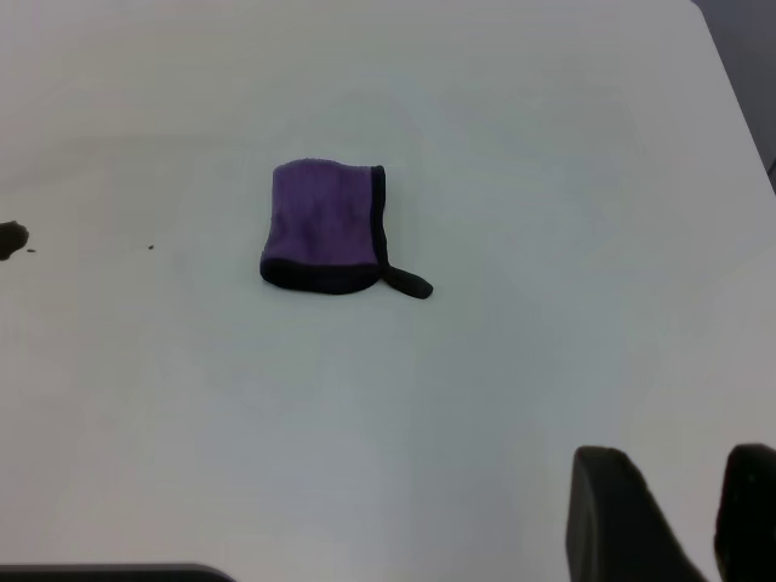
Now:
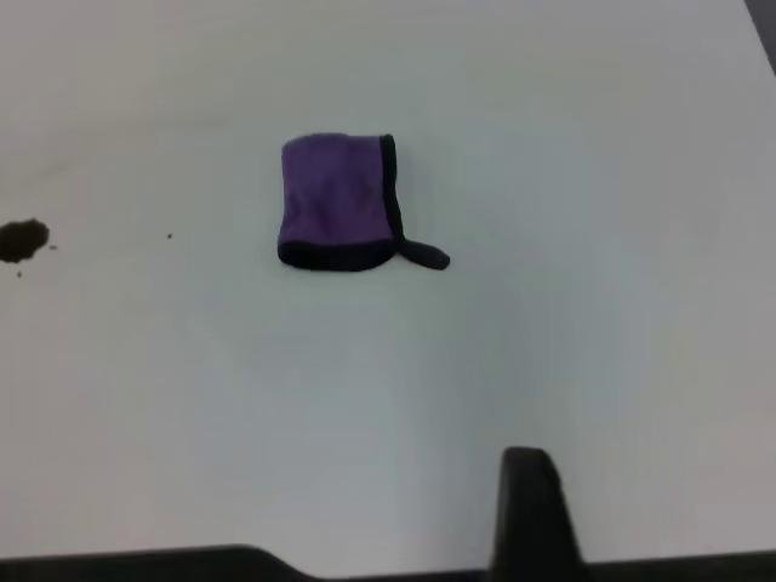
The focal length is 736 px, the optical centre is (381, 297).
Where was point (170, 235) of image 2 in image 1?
[151, 246]
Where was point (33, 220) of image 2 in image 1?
[13, 223]
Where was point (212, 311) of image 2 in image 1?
[188, 322]
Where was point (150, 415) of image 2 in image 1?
[112, 422]
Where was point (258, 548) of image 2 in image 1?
[212, 570]
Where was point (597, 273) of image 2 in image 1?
[579, 312]
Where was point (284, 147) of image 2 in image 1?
[275, 169]
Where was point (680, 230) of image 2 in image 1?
[662, 278]
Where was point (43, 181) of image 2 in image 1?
[28, 187]
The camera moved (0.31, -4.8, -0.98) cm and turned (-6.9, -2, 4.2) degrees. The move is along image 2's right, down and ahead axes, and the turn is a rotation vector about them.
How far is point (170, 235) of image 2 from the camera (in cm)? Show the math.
Same point in image 1: (151, 246)
Lens distortion: small
With the camera's turn undone = (151, 246) rotated by (6.9, 2, -4.2) degrees = (169, 173)
Shift in y = 173 - 235 = -62 px
Pixels from centre = 173 - 297 = -124 px
Depth = (focal length * move down - pixels from centre * move ahead) / shift = (736 * (-4.8) - (-124) * (-0.98)) / (-62) = (-3532.8 - 121.52) / (-62) = -3654.32 / (-62) = 58.9 cm
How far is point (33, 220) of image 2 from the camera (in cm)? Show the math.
Same point in image 1: (13, 223)
Lens distortion: small
With the camera's turn undone = (13, 223) rotated by (6.9, 2, -4.2) degrees = (31, 161)
Shift in y = 161 - 220 = -59 px
Pixels from centre = 161 - 297 = -136 px
Depth = (focal length * move down - pixels from centre * move ahead) / shift = (736 * (-4.8) - (-136) * (-0.98)) / (-59) = (-3532.8 - 133.28) / (-59) = -3666.08 / (-59) = 62.1 cm
